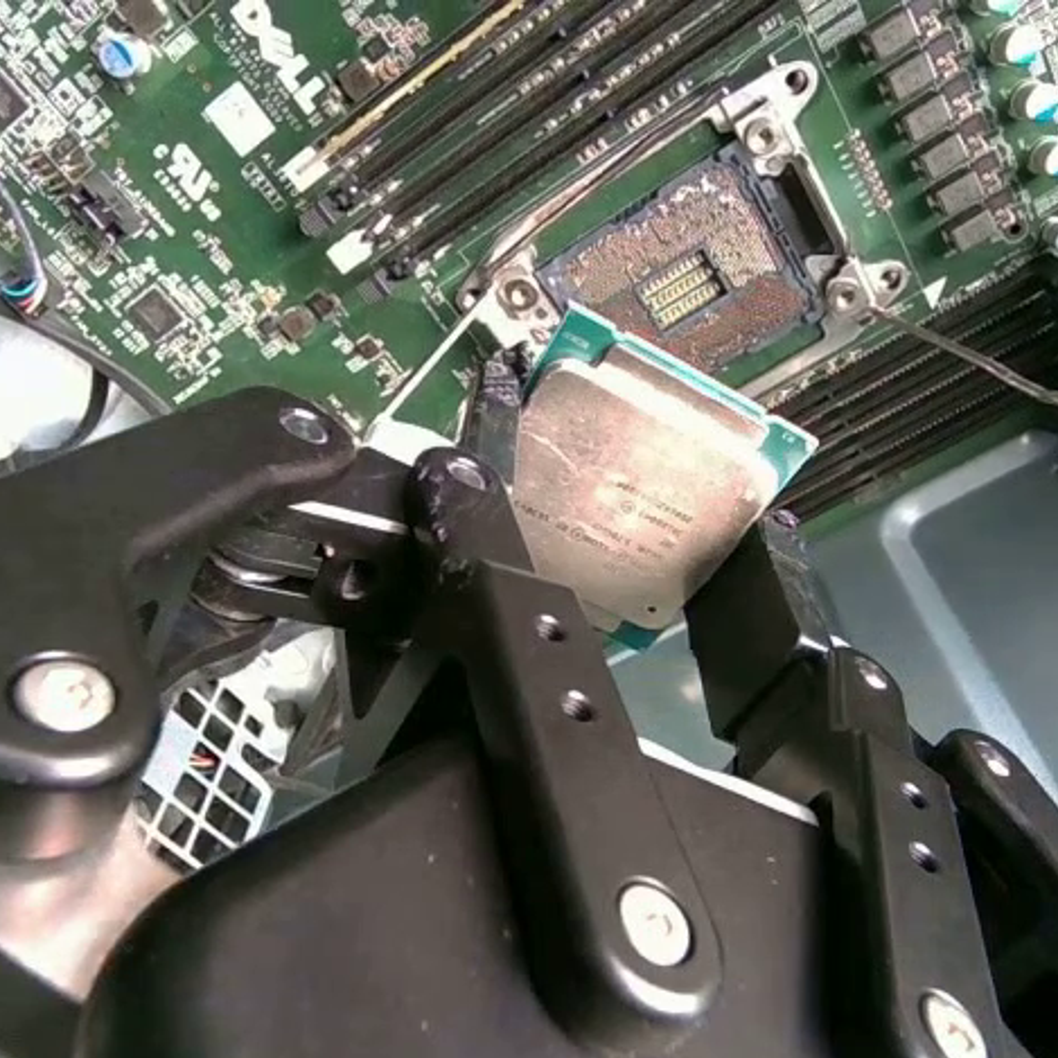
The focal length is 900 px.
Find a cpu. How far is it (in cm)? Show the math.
Position in the image: (621, 463)
Opposite edges: (519, 425), (733, 547)
Size in pixels = sqrt((733 - 519)**2 + (547 - 425)**2) = 246 px
Real size ~ 4.0 cm
Depth = focal length * real size / size in pixels = 900 * 4.0 / 246 = 14.6 cm
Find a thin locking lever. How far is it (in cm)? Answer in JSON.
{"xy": [1004, 375], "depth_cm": 24.5}
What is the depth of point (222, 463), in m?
0.094
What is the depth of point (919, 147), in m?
0.214
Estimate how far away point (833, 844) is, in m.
0.091
